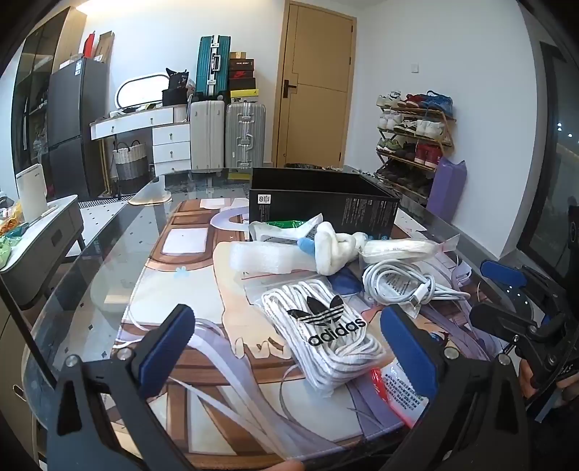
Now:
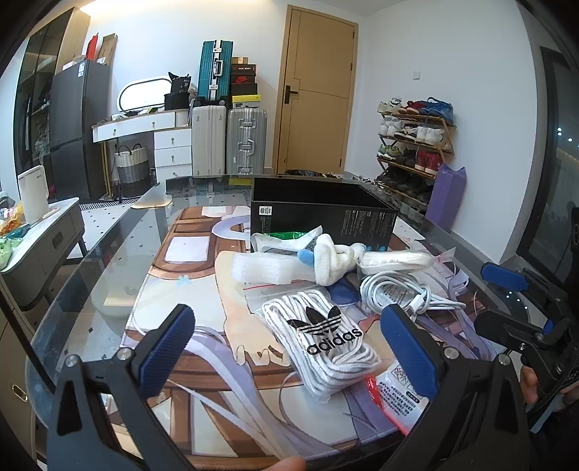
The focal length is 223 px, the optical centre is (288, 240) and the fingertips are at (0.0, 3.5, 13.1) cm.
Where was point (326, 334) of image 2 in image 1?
[328, 324]
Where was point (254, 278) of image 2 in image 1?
[253, 267]
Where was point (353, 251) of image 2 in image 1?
[354, 239]
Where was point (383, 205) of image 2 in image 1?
[384, 194]
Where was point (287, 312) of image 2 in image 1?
[288, 302]
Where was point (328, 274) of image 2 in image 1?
[330, 263]
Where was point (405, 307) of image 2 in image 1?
[409, 296]
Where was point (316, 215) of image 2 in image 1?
[316, 204]
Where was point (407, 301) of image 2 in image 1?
[411, 291]
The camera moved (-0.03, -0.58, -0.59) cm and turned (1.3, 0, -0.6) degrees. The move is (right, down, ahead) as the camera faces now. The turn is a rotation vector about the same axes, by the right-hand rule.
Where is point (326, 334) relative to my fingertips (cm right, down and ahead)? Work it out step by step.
In image 1: (328, 324)
Lens distortion: small
Without the rotation = (328, 324) rotated by (-1.3, 0, 0.6) degrees = (327, 330)
Shift in y = 330 - 334 = -4 px, too small to triangulate
Depth by eye ≈ 14.5 cm
Right of the camera ≈ 2.7 cm
Down from the camera ≈ 6.5 cm
Offset = (right, down, depth) - fingertips = (2.7, 6.5, 14.5) - (0.0, 3.5, 13.1) = (2.7, 3.0, 1.4) cm
Would closing now pinch that exact spot? no
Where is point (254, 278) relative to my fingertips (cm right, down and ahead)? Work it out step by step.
In image 1: (253, 267)
Lens distortion: small
Without the rotation = (253, 267) rotated by (-1.3, 0, 0.6) degrees = (253, 272)
Shift in y = 272 - 278 = -6 px, too small to triangulate
Depth by eye ≈ 18.1 cm
Right of the camera = (x - centre x) * depth / focal length = (254 - 288) * 18.1 / 223 = -2.8 cm
Down from the camera = (y - centre y) * depth / focal length = (278 - 240) * 18.1 / 223 = 3.1 cm
Offset = (right, down, depth) - fingertips = (-2.8, 3.1, 18.1) - (0.0, 3.5, 13.1) = (-2.8, -0.4, 5.0) cm
Would closing now pinch that exact spot? no
